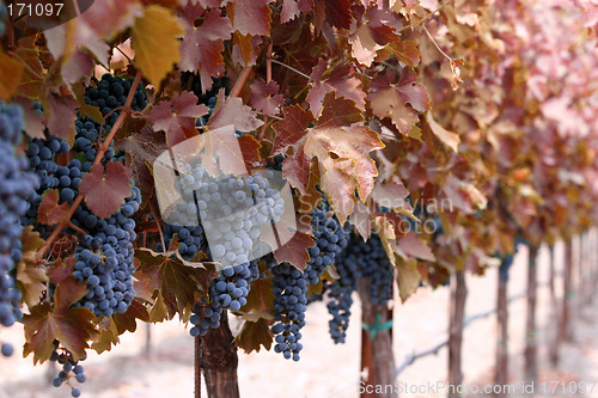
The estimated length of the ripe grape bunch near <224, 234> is 177 millimeters.
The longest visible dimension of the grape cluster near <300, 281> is 200 millimeters.
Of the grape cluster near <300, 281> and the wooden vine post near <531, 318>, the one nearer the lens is the grape cluster.
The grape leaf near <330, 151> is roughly 111 millimeters across.
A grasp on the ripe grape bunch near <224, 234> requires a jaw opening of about 109 millimeters.
